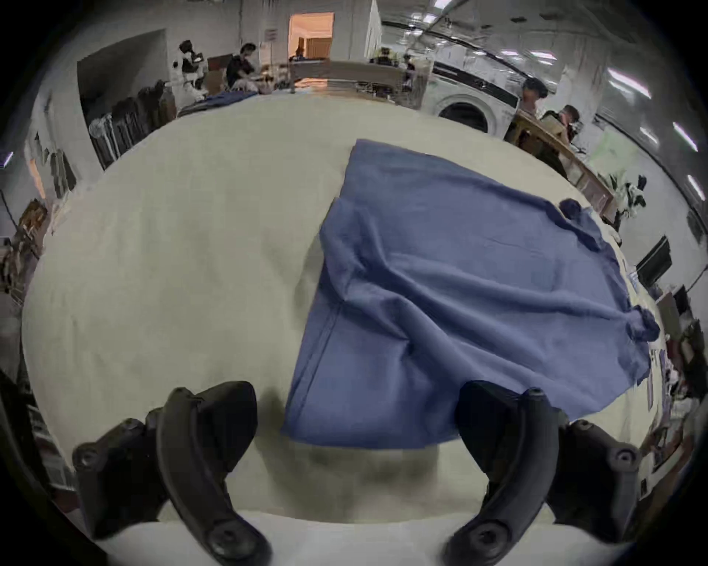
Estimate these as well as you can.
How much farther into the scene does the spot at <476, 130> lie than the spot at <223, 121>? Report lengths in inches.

About 10.3 inches

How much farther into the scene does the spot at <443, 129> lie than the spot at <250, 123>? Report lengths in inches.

About 5.0 inches

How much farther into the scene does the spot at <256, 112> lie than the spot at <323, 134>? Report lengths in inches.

About 3.6 inches

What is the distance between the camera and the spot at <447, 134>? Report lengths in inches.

About 16.9 inches

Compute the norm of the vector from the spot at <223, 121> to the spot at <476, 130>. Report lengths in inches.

About 34.8 inches

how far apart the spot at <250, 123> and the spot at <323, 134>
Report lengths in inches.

About 7.7 inches

